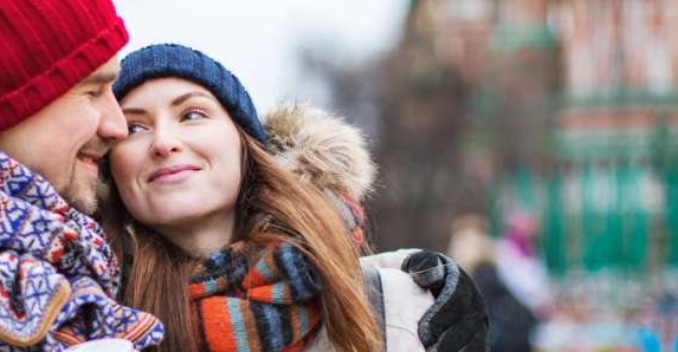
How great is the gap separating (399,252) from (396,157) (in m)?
23.9

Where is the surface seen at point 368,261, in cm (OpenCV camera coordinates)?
(7, 20, 255)

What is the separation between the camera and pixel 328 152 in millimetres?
2650

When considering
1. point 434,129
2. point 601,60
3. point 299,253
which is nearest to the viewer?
point 299,253

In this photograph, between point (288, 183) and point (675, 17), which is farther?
point (675, 17)

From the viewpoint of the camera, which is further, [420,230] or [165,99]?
[420,230]

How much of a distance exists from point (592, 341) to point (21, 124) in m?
9.08

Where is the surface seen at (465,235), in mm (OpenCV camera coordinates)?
(910, 437, 8117)

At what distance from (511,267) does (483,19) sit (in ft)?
94.6

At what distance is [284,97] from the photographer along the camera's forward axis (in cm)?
285

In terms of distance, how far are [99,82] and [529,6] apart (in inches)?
1227

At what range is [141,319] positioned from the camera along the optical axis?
6.63ft

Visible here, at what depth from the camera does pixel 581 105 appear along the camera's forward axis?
22.5 metres

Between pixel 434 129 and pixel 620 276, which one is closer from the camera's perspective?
pixel 620 276

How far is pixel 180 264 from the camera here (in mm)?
2367

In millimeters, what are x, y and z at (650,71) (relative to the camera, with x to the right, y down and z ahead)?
(5725, -1931, 21291)

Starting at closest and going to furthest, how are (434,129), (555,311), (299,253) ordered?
(299,253), (555,311), (434,129)

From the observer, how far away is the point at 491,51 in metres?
33.2

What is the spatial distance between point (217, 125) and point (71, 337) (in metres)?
0.71

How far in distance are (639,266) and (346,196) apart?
44.5ft

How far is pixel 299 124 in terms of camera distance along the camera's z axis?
8.85 feet

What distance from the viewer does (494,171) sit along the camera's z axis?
90.0 ft

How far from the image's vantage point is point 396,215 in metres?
23.8
